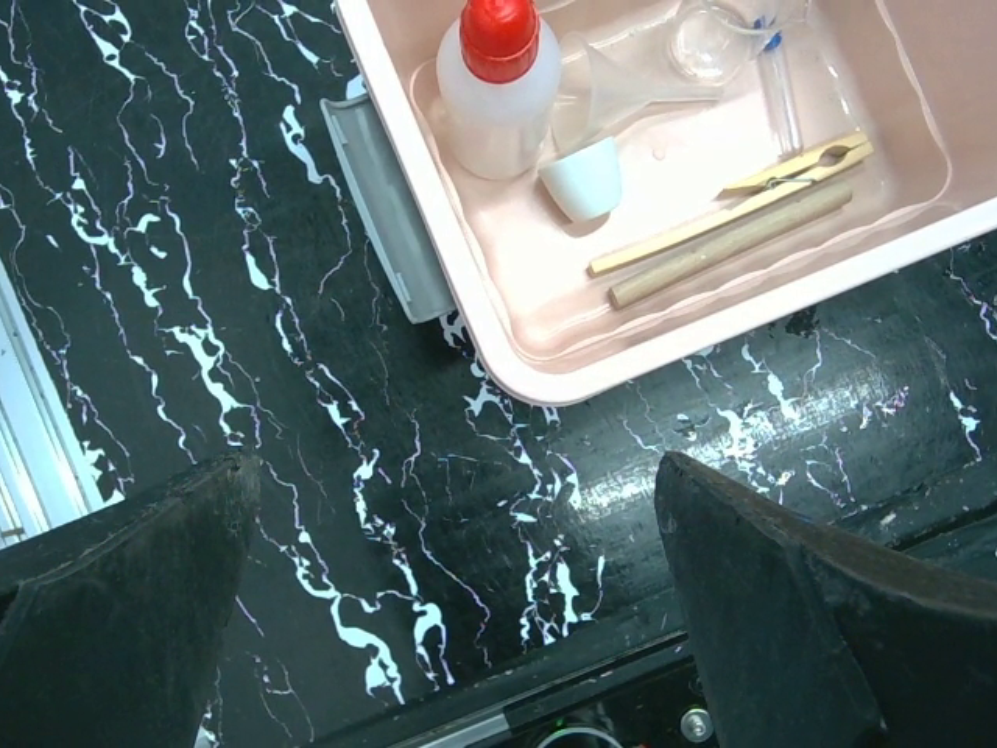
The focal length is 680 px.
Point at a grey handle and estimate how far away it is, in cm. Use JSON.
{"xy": [385, 211], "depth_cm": 28.8}
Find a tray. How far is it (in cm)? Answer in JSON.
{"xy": [750, 312], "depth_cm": 26.2}
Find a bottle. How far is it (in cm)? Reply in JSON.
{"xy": [497, 84], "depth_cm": 30.0}
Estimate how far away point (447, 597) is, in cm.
41.6
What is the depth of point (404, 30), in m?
0.318
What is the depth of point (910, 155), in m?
0.376
